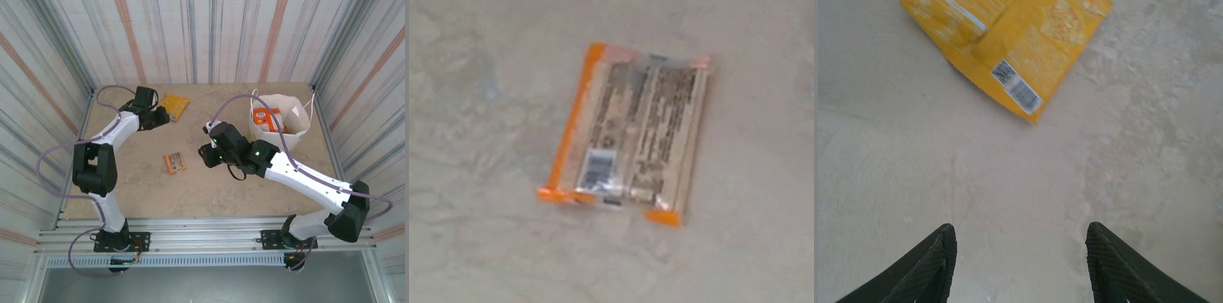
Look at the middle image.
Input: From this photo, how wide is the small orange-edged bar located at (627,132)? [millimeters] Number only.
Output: 73
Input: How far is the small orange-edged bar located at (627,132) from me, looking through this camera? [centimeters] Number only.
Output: 34.6
